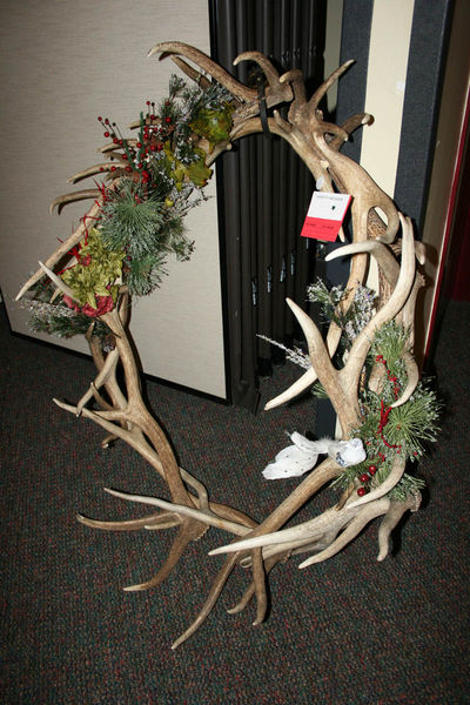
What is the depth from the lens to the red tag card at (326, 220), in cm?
123.6
